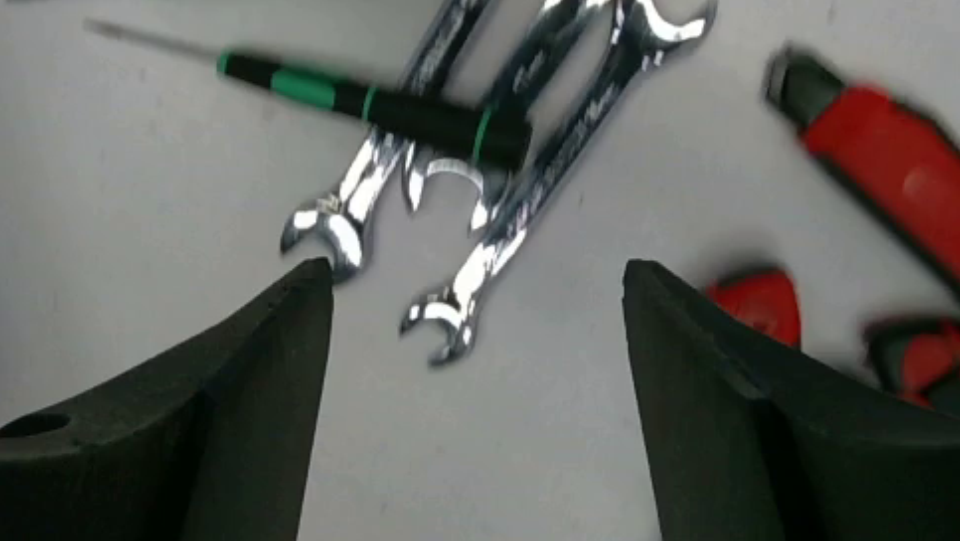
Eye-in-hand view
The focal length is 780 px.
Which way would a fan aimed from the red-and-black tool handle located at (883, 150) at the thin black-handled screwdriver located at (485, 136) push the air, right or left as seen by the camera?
left

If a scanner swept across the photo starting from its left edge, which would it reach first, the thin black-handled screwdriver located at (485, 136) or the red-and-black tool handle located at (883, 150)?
the thin black-handled screwdriver

